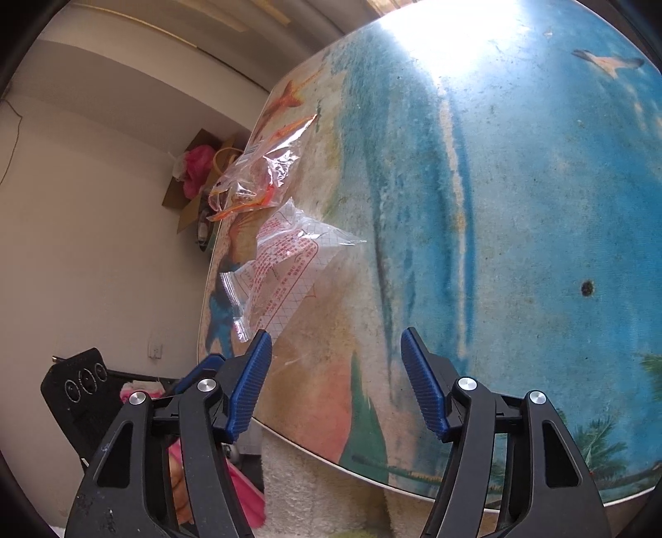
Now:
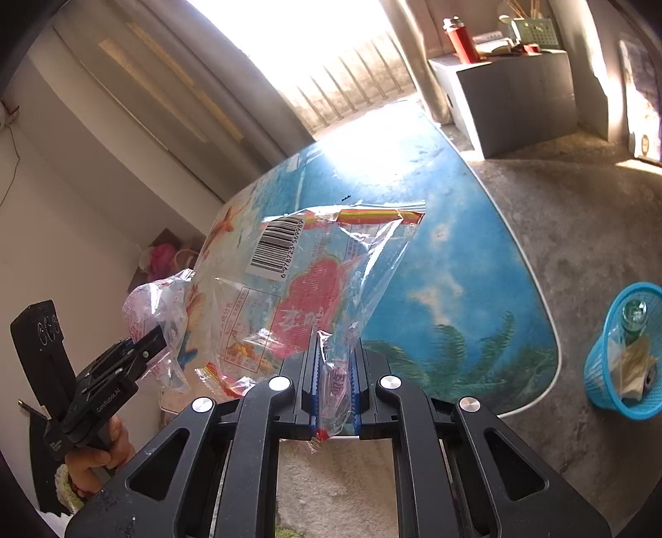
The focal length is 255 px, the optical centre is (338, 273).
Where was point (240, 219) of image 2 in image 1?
[312, 89]
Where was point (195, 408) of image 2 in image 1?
on the gripper
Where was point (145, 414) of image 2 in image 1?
[185, 335]
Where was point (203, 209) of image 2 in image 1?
[246, 103]
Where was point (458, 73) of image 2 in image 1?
out of view
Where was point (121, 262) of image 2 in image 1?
[153, 175]
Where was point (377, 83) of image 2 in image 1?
out of view
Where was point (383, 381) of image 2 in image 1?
on the gripper
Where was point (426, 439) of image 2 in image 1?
on the gripper
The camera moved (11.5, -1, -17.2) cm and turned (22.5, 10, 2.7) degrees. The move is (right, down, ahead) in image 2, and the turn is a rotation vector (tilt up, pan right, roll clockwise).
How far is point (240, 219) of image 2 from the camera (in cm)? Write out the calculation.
Same point in image 1: (312, 89)
Lens distortion: too large to triangulate
Estimated depth ≈ 53.4 cm
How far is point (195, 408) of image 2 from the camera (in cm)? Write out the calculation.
Same point in image 1: it moves with the camera, so can't triangulate
Estimated depth ≈ 5.8 cm
